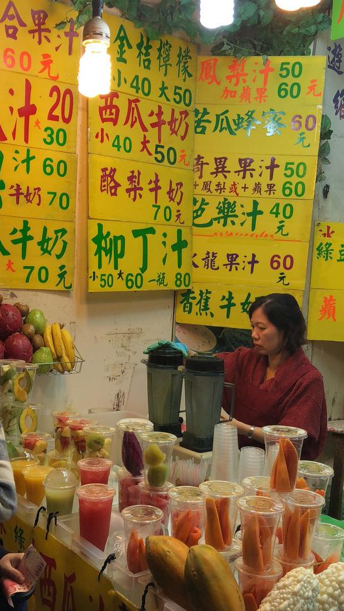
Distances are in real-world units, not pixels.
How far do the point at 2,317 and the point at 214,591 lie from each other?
2.01 meters

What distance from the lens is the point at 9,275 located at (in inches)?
120

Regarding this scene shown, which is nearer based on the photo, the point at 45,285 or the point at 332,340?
the point at 45,285

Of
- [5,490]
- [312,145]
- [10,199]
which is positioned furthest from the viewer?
[312,145]

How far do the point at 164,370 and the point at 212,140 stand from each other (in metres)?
1.85

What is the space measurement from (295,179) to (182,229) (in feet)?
2.48

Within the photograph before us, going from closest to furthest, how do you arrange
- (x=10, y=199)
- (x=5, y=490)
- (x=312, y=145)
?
(x=5, y=490), (x=10, y=199), (x=312, y=145)

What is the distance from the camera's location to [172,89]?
358 centimetres

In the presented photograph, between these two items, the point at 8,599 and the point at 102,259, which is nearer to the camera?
the point at 8,599

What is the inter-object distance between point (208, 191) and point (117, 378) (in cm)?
132

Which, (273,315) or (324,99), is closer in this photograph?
(273,315)

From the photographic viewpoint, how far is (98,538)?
1.64 metres

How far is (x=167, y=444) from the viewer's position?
1.75 meters

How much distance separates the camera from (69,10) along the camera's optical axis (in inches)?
123

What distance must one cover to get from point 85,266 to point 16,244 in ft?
1.49

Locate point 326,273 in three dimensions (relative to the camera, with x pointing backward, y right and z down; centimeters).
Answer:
(-385, 102, -21)

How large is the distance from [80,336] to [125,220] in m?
0.73

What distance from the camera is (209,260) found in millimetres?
3731

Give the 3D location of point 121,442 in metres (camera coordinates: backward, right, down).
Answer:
(-1.99, -0.17, 0.47)

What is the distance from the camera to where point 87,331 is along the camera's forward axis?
11.2ft

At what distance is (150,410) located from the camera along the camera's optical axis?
2.50 m

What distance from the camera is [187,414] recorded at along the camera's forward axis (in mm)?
2344

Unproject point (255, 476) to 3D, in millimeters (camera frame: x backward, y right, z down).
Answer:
(-1895, 275, 562)
